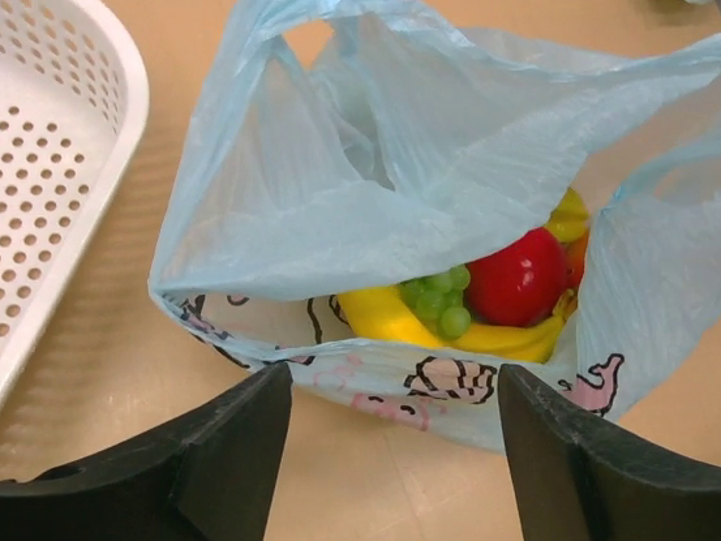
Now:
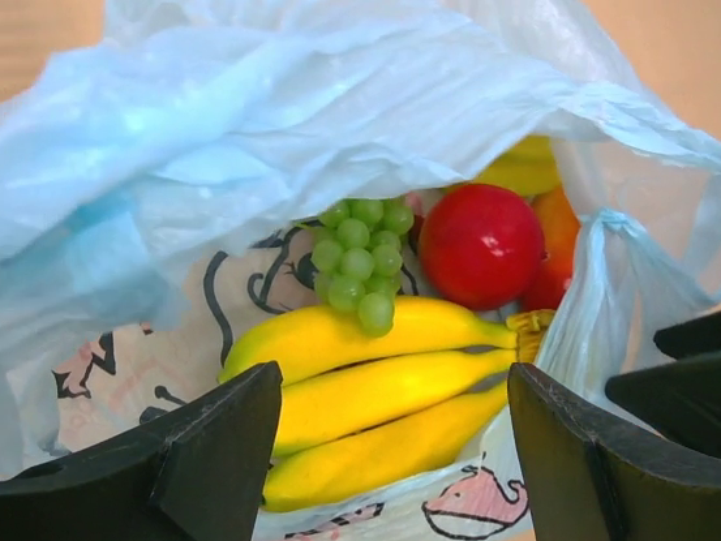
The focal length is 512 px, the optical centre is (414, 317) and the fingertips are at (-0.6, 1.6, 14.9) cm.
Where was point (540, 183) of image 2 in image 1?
[576, 231]
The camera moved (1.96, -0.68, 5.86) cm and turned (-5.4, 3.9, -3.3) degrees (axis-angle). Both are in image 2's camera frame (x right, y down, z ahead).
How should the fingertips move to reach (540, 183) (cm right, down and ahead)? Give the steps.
Match in image 1: (576, 231)
Lens distortion: small, but the shift is too small to rely on once the turn is undone
Depth ≈ 34.7 cm
Right of the camera = (x - centre x) × depth / focal length = (540 - 414) × 34.7 / 512 = 8.5 cm
Down from the camera = (y - centre y) × depth / focal length = (183 - 317) × 34.7 / 512 = -9.1 cm
Offset = (right, down, depth) - fingertips = (8.5, -9.1, 34.7) - (-0.6, 1.6, 14.9) = (9.1, -10.7, 19.8) cm
Between the fingers? no
